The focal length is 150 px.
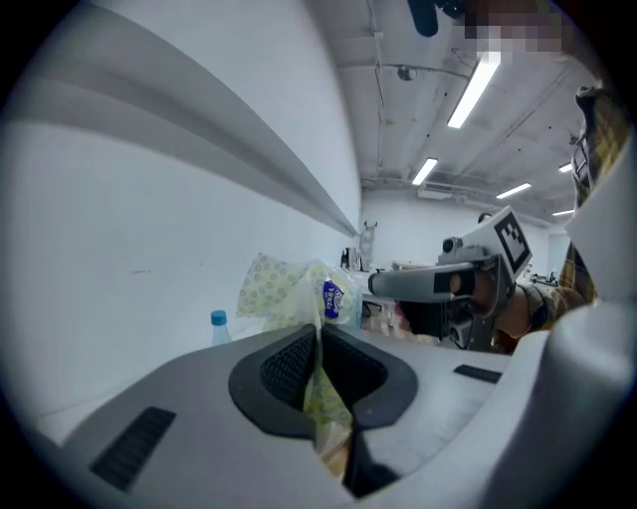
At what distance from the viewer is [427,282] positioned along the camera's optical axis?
0.12 m

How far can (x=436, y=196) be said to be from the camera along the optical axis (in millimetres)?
3362

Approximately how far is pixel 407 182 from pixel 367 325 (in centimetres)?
362.3

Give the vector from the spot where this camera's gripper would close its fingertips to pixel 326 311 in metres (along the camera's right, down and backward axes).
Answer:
(-0.001, -0.009, 0.004)

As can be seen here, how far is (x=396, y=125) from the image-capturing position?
6.147 ft

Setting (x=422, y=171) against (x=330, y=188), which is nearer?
(x=330, y=188)

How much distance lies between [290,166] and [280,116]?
24.6 centimetres

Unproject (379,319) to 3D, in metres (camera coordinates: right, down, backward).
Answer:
(0.985, 1.078, -2.166)

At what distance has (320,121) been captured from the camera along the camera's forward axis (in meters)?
0.74

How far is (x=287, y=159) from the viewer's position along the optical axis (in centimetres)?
57.2

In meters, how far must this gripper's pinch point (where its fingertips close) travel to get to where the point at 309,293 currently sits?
0.03

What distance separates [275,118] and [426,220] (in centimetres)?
477.5

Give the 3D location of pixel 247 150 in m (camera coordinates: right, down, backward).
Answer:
(-0.271, -0.392, -0.483)

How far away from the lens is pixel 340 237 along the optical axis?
8.036ft

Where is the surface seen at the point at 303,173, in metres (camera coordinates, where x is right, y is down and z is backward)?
(-0.073, -0.398, -0.705)

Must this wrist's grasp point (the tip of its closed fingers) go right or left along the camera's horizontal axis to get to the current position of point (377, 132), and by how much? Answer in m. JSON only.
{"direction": "right", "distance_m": 1.007}

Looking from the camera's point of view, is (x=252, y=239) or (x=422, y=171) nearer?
(x=252, y=239)

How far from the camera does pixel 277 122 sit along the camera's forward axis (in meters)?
0.39

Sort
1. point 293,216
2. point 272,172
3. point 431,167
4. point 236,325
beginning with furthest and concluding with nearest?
point 431,167 → point 293,216 → point 272,172 → point 236,325

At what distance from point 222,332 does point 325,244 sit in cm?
147.6

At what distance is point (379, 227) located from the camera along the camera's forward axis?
425.0 centimetres

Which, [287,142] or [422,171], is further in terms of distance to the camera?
[422,171]

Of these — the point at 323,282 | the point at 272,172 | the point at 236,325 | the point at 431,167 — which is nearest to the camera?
the point at 323,282

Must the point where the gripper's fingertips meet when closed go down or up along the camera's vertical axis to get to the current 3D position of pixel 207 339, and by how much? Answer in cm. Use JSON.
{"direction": "down", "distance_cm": 24.1}

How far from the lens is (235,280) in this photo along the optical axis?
518 mm

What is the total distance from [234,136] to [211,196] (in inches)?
9.04

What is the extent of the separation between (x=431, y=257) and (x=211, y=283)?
4975 millimetres
